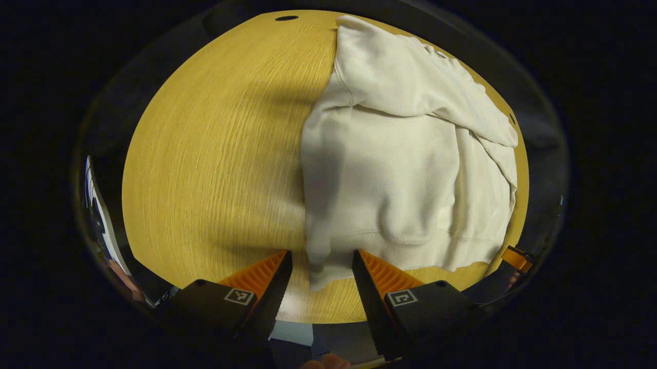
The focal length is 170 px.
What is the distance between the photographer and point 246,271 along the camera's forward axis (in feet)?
0.29

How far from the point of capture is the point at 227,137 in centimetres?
12.4

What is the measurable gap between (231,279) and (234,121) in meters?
0.15

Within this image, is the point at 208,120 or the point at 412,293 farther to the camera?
the point at 208,120

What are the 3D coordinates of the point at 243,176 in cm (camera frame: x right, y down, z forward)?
(-7.2, -1.2, 12.9)

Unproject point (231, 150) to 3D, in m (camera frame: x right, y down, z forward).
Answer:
(-0.086, -0.038, 0.126)

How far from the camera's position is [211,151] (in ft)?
0.41

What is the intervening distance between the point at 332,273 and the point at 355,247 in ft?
0.13

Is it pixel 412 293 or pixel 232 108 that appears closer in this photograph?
pixel 412 293

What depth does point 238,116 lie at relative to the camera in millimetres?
123

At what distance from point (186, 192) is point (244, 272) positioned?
4.54 inches

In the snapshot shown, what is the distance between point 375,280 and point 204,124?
0.21 metres

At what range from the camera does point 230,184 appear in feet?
0.42

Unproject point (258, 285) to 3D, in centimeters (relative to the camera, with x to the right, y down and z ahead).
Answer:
(-4.0, 6.5, 7.4)

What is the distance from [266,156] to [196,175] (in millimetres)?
78

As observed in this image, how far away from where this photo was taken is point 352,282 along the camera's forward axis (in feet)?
0.49

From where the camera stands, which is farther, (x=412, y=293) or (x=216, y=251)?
(x=216, y=251)

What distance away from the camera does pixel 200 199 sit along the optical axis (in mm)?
126

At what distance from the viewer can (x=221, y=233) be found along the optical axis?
13.1 centimetres

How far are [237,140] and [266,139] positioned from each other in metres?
0.03

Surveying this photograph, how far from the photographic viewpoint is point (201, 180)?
4.90 inches
